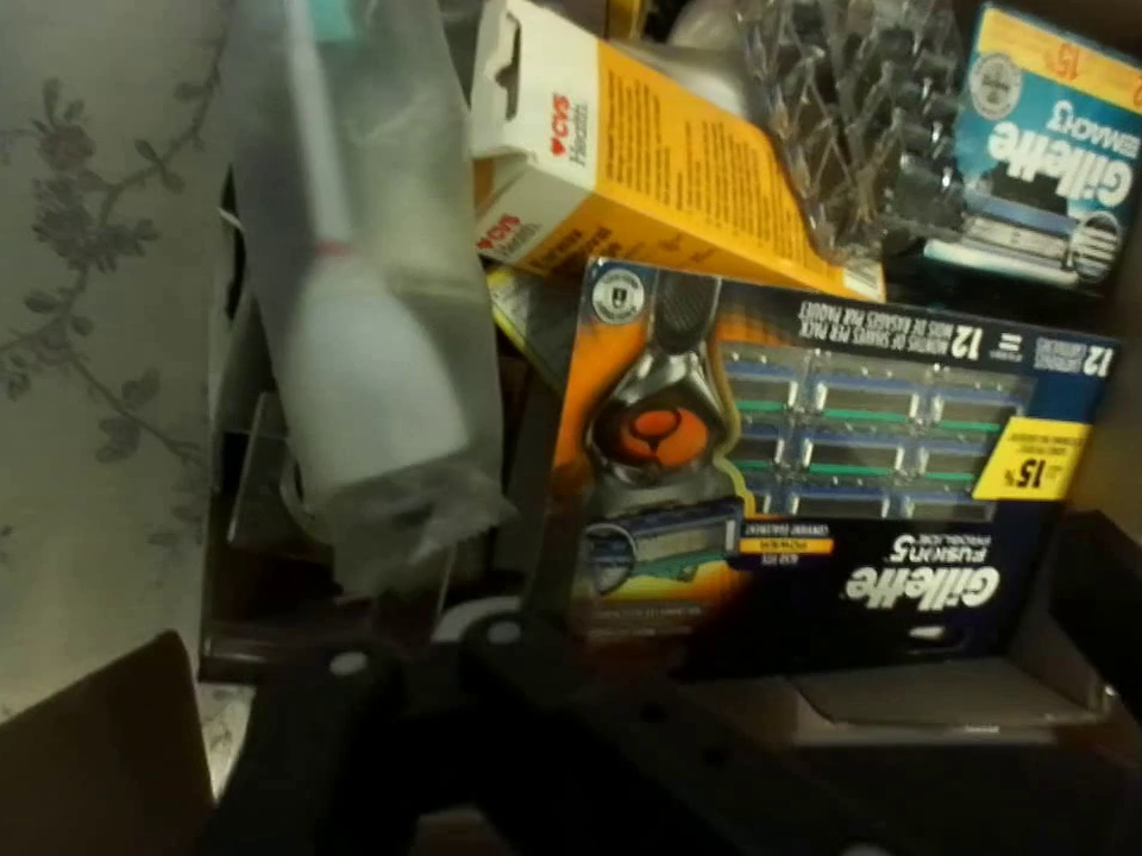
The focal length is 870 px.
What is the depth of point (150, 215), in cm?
28.2
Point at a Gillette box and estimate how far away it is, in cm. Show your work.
Location: (819, 453)
Endpoints: (794, 670), (851, 300)
Size in the image = √((851 - 794)² + (670 - 300)²) = 374 px
Actual size ≈ 12.5 cm
Depth = focal length · actual size / size in the image = 870 · 12.5 / 374 = 29.1 cm
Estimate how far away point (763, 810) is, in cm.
7.6
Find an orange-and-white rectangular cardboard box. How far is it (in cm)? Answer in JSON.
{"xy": [628, 174], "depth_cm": 22.1}
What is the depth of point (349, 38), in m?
0.184
